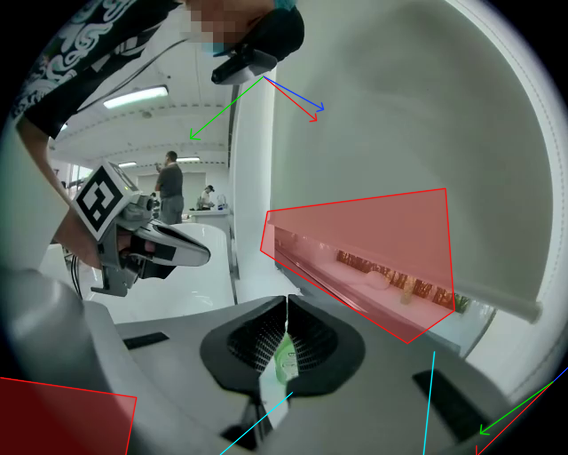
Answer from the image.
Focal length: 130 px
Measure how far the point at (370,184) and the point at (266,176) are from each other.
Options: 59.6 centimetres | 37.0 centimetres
59.6 centimetres
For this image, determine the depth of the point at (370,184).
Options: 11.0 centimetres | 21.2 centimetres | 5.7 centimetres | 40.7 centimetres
21.2 centimetres
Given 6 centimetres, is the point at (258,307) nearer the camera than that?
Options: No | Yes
No
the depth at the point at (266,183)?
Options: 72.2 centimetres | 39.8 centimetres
72.2 centimetres
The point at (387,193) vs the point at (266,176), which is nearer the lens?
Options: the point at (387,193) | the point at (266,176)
the point at (387,193)
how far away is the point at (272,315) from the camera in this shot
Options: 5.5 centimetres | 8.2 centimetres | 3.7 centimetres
8.2 centimetres
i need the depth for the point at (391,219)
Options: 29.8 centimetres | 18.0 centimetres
18.0 centimetres
